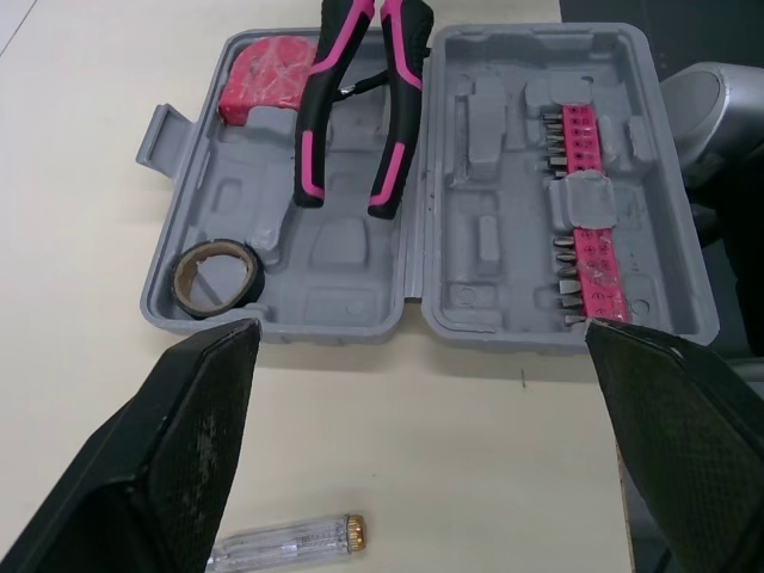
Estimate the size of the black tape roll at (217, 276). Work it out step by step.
True span ≈ 4.3 cm
Endpoints: (172, 293), (260, 261)
Apparent span = √((260 − 172)² + (293 − 261)²) = 94 px
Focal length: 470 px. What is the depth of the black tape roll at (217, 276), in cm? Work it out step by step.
Distance = focal length × true span / apparent span = 470 × 4.3 / 94 = 21.5 cm
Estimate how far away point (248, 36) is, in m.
0.29
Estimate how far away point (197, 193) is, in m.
0.25
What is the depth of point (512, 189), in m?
0.24
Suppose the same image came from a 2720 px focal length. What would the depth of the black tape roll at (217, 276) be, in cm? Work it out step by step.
Distance = focal length × true span / apparent span = 2720 × 4.3 / 94 = 124.4 cm
